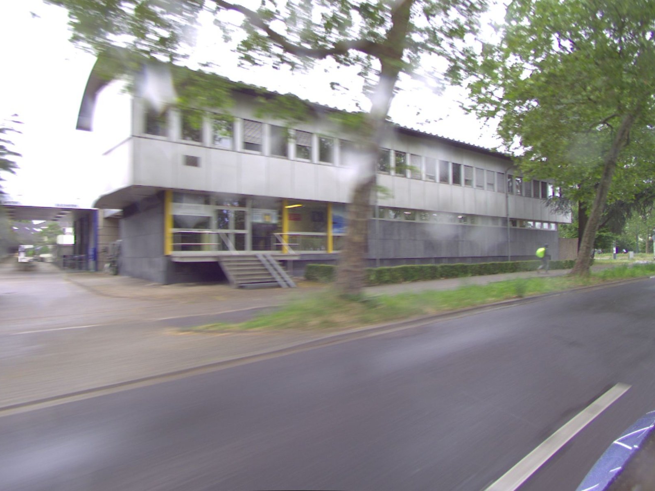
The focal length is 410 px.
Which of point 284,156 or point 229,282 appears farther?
point 284,156

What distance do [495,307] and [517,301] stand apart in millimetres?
1172

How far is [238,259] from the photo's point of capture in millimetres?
16912

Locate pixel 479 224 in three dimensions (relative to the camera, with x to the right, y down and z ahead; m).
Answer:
(11.50, -1.55, 31.69)

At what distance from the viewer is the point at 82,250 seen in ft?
115

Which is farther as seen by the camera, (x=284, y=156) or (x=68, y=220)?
(x=68, y=220)

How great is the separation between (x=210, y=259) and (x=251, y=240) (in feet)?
12.1

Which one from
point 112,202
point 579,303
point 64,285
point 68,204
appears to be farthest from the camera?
point 68,204

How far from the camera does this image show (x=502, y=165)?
33077 millimetres

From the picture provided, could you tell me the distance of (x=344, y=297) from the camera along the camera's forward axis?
8.54m

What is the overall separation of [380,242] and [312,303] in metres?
16.9

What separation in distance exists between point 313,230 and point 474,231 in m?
13.1

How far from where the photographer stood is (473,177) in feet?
100

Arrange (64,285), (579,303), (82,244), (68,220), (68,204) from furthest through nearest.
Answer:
(68,220), (82,244), (68,204), (64,285), (579,303)

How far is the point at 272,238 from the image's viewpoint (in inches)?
824

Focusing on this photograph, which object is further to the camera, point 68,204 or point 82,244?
point 82,244

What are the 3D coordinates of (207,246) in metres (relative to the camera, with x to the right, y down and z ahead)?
(-5.48, 0.07, 18.26)

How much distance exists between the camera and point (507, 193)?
3355 cm

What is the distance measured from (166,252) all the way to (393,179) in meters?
14.1

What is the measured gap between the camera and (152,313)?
31.2 ft

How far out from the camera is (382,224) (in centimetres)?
2501

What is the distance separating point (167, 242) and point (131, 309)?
7.20 meters

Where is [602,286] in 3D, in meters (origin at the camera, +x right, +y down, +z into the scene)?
(9.78, 1.40, 15.20)
